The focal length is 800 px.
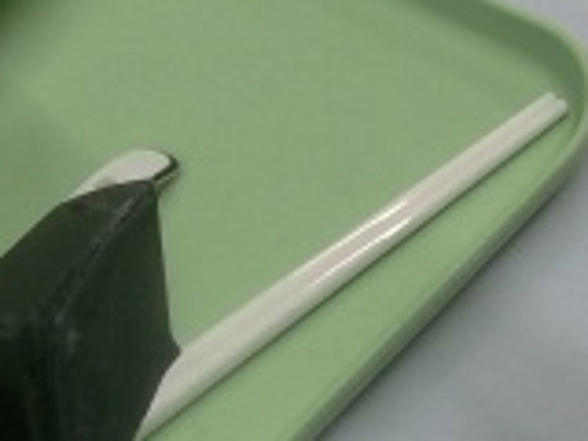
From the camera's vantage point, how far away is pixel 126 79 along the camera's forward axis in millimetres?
257

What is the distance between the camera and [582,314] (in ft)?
0.538

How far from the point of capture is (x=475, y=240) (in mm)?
169

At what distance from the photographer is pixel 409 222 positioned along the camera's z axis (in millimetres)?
188

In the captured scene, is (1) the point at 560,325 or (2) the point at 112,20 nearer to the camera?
(1) the point at 560,325

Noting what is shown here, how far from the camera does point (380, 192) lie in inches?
7.77

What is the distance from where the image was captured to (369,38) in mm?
234

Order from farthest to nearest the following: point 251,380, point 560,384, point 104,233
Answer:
point 251,380 → point 560,384 → point 104,233

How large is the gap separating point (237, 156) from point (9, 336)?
151mm

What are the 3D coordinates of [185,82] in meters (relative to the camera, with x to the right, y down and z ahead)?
(-0.031, -0.041, 0.247)

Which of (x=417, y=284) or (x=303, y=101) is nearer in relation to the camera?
(x=417, y=284)

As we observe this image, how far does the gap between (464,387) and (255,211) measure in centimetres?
7.4

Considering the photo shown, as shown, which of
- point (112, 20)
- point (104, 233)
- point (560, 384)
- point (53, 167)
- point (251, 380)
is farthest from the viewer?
point (112, 20)

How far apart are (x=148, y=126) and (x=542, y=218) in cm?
11.8

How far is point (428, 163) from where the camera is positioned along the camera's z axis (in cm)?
19.9

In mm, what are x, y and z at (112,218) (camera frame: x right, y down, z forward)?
(-21, 0, 97)

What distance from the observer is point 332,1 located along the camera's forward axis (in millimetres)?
250

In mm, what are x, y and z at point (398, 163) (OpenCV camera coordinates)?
(27, -14, 202)

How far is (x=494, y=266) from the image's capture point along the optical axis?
0.585 ft

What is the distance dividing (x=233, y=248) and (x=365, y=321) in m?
0.043

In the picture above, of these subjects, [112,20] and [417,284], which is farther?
[112,20]

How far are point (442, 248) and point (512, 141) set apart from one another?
1.35 inches
